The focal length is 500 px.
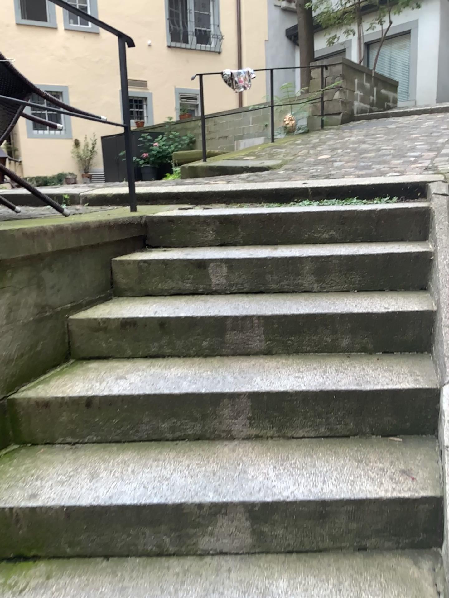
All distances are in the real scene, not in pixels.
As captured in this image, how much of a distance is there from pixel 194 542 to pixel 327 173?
2546 millimetres

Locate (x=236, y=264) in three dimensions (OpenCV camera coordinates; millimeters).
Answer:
(58, -131, 2311)

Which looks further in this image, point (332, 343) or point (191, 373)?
point (332, 343)

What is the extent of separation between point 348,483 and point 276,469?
0.22 metres

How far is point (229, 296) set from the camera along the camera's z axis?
2.18m

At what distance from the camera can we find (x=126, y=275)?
7.56ft

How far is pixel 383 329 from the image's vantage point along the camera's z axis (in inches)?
78.1

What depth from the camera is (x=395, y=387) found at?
1.72 metres

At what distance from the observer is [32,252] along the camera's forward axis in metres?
1.79

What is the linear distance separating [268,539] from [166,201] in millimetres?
2072

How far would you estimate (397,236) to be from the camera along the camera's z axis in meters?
2.46

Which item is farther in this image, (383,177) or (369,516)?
(383,177)

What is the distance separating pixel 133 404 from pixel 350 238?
53.9 inches

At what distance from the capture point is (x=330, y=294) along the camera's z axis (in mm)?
2186

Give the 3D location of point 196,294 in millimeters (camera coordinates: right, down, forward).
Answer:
(-123, 9, 2273)

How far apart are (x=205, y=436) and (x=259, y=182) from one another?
190 centimetres

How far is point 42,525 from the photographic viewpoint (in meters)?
1.45

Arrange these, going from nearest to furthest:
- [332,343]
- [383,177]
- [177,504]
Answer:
[177,504] < [332,343] < [383,177]

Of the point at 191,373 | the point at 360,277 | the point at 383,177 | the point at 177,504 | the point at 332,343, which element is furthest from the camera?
the point at 383,177

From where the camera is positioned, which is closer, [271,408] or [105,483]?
[105,483]

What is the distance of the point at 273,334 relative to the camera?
2000 millimetres

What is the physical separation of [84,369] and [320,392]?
2.95 feet

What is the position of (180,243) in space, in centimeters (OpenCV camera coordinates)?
(-22, -25, 251)
